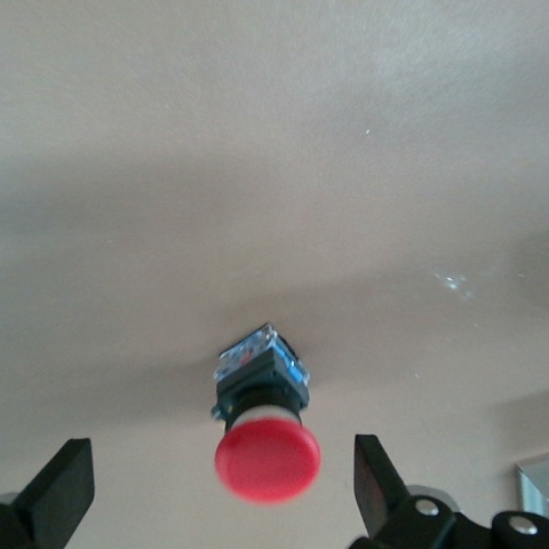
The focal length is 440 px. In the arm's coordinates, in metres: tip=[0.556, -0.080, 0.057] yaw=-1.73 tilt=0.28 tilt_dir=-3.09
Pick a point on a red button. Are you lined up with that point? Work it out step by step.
Red button: at (267, 458)
Spot straight below the gripper: (226, 447)
Gap right in the image: about 0.014 m
Gap up in the image: about -0.001 m
Image right, in the arm's axes = (cos(yaw), sin(yaw)) = (cos(-1.73), sin(-1.73)) = (-0.159, -0.987)
Image up, in the arm's axes = (-sin(yaw), cos(yaw)) = (0.987, -0.159)
Move = gap right * image right + gap up * image up = 0.014 * (-0.159, -0.987) + (-0.001) * (0.987, -0.159) = (-0.003, -0.014) m
Goal = tip + move = (0.556, -0.080) + (-0.003, -0.014) = (0.553, -0.094) m
Distance to move = sqrt((-0.003)^2 + (-0.014)^2) = 0.014 m
Lined up (within 0.02 m)? 0.014 < 0.02, so yes
